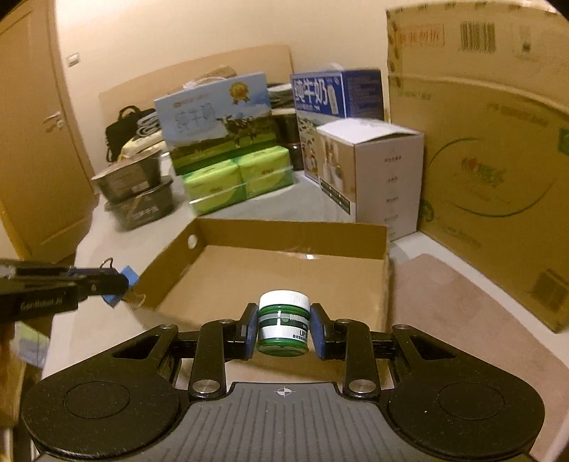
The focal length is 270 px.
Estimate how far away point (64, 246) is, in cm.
150.7
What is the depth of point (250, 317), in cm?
11.1
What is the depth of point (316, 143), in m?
0.422
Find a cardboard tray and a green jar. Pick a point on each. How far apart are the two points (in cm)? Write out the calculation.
Cardboard tray: pixel (292, 231), depth ≈ 41.6 cm
Green jar: pixel (283, 322), depth ≈ 11.5 cm
Difference across the image ≈ 5.8 cm
Depth difference = 41.6 − 11.5 = 30.1 cm
Straight-line distance = √(difference across the image² + depth difference²) = √(5.8² + 30.1²) = 30.7 cm
